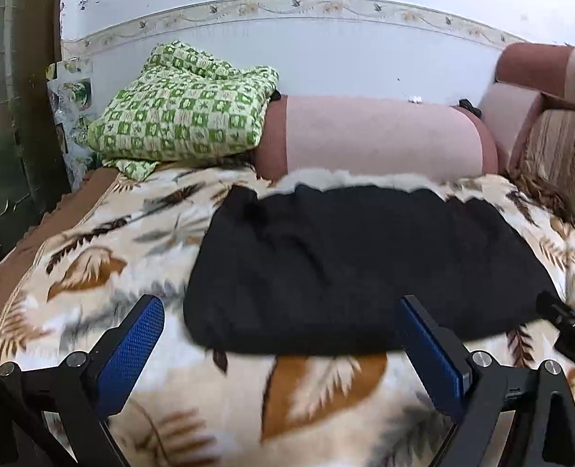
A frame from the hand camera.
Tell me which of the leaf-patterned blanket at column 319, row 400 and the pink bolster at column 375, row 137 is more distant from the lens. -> the pink bolster
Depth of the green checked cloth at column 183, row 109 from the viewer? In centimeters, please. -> 63 cm
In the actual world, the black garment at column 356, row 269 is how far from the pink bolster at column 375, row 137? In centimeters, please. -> 57 cm
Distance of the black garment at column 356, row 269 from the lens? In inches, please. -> 11 in
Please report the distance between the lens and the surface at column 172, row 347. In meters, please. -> 0.28 m
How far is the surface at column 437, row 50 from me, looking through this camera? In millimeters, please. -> 809 mm
